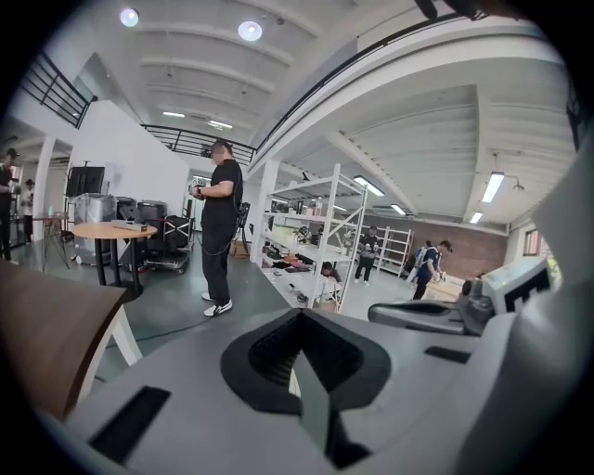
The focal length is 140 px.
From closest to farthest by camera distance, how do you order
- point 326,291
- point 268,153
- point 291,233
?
point 326,291 → point 291,233 → point 268,153

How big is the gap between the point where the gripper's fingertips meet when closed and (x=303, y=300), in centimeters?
208.1

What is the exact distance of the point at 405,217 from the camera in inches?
190.87

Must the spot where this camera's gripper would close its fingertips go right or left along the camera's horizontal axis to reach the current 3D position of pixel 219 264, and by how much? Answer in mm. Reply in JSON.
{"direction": "left", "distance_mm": 737}

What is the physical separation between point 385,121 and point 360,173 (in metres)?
1.777

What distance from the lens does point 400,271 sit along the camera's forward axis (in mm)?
4668

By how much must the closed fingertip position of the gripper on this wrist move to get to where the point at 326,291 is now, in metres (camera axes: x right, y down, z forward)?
(0.310, 0.567, 1.438)

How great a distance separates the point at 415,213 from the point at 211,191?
609.3 cm

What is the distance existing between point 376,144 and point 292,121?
4.523 ft

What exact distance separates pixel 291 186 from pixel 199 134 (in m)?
4.316

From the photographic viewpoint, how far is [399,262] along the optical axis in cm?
474.4

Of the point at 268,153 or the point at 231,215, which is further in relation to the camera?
the point at 268,153

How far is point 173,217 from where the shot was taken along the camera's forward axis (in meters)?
2.211

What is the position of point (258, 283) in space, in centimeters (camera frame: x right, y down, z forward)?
(-61.8, 69.9, 206.5)

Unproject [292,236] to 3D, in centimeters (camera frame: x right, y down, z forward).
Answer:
(-9.2, -3.2, 221.0)

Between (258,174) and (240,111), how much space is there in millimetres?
3553

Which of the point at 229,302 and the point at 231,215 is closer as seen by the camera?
the point at 231,215

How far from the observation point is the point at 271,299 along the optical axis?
5.598 ft

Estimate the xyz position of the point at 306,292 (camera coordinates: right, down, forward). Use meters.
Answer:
(0.089, 0.601, 1.486)

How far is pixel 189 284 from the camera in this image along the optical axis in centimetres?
154.4

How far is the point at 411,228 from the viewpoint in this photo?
15.546 feet

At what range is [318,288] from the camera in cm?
156.0

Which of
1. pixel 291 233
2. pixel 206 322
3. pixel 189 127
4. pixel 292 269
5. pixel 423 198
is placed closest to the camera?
pixel 206 322

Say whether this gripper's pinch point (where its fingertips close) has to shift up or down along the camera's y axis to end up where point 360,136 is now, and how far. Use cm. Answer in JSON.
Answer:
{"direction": "up", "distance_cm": 163.0}

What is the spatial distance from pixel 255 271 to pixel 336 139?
8.458 feet

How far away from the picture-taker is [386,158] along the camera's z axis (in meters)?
2.137

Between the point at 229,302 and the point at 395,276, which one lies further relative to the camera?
the point at 395,276
